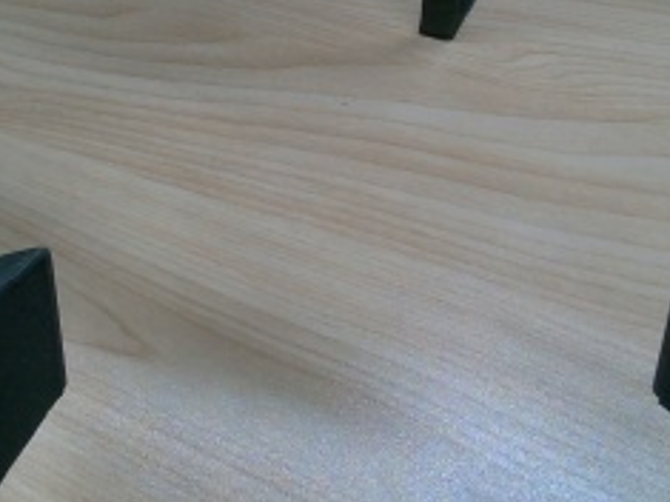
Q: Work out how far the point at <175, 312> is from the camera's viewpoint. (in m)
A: 0.137
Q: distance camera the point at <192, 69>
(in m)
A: 0.193
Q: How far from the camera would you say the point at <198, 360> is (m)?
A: 0.130
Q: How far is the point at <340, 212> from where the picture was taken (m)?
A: 0.157
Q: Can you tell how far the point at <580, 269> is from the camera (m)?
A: 0.147
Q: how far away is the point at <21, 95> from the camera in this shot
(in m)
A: 0.184
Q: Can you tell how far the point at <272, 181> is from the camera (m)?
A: 0.163
